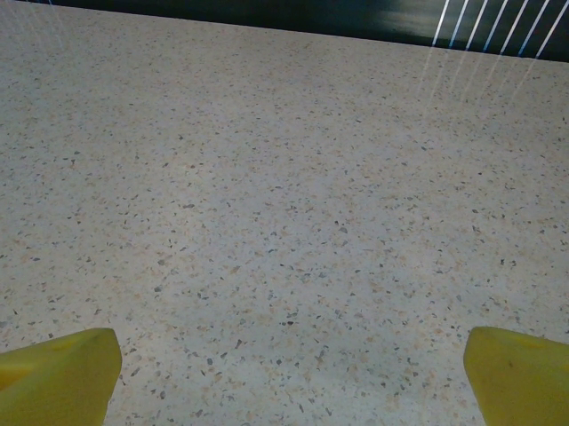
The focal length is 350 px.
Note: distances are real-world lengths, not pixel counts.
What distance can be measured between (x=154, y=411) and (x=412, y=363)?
12.2cm

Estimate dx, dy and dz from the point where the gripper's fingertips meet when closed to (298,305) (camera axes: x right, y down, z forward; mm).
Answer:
(5, 13, 93)

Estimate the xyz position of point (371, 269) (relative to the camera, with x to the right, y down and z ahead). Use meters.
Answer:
(0.049, 0.030, 0.201)

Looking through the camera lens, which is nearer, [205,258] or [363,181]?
[205,258]

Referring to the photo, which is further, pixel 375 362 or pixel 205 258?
pixel 205 258

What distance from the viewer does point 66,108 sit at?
0.987 ft

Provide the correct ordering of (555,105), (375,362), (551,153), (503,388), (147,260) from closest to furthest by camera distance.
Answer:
(503,388) < (375,362) < (147,260) < (551,153) < (555,105)

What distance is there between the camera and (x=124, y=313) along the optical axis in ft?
0.596

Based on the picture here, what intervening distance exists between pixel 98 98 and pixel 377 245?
0.902ft

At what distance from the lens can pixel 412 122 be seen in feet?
0.964

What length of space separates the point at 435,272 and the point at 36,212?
253 mm

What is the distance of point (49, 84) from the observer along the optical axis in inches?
12.80

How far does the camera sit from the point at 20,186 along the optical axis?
0.787ft

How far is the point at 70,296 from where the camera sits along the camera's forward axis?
0.188 m

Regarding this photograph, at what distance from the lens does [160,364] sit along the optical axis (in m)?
0.166

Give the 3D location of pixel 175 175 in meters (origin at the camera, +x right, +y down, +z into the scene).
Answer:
(-0.079, -0.030, 0.249)

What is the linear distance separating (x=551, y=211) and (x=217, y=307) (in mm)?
225

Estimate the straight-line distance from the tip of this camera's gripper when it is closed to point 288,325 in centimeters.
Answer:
8.9

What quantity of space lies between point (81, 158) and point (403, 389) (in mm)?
262

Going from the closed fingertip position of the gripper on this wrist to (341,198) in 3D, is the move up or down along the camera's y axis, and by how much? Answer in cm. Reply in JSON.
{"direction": "up", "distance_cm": 4.7}

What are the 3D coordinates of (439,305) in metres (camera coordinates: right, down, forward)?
(0.083, 0.048, 0.187)

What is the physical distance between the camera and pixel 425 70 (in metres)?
0.351

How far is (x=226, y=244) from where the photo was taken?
0.211 metres

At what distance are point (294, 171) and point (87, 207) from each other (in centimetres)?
14.2

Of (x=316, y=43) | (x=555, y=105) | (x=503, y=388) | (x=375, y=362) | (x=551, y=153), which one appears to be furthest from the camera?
(x=316, y=43)

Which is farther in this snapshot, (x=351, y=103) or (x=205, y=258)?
(x=351, y=103)

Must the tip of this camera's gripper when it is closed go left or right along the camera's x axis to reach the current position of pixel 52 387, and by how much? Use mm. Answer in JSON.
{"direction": "left", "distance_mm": 49}
